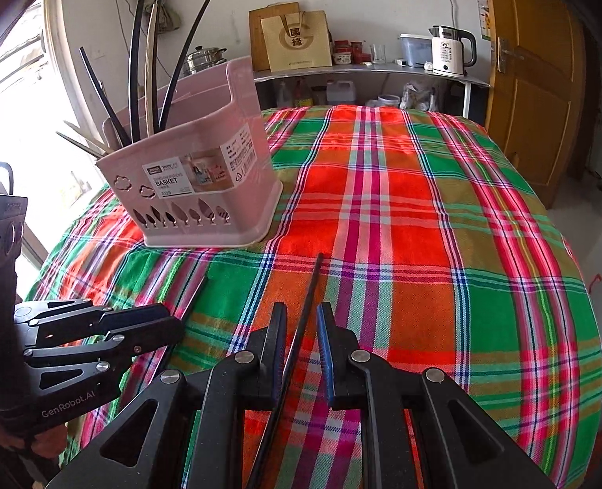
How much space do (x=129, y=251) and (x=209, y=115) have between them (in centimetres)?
18.4

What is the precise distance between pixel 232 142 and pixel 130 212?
0.137 m

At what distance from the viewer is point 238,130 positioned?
15.1 centimetres

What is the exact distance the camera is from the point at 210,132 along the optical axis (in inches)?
5.10

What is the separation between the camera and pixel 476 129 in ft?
1.036

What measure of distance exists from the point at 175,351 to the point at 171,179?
0.407 feet

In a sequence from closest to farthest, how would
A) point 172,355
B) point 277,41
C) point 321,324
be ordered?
1. point 321,324
2. point 172,355
3. point 277,41

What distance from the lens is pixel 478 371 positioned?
97 millimetres

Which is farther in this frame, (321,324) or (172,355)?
(172,355)

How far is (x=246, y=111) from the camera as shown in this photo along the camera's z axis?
160mm

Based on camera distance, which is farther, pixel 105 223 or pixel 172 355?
pixel 105 223

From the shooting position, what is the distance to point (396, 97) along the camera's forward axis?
1.119 m

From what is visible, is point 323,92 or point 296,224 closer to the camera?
point 296,224

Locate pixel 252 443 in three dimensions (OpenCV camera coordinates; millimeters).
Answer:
(-26, 107, 95)

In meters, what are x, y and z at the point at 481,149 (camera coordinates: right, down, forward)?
(0.264, -0.141, 0.261)

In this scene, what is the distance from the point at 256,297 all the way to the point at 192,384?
96 millimetres

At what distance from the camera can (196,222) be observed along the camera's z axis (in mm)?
193

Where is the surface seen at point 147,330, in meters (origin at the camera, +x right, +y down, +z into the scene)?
(-0.094, 0.052, 0.119)

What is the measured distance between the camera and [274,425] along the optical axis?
0.102m

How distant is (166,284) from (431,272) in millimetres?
205

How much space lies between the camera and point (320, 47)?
88.1 cm

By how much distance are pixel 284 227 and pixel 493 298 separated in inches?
6.81

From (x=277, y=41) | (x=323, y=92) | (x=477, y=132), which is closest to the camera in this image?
(x=477, y=132)
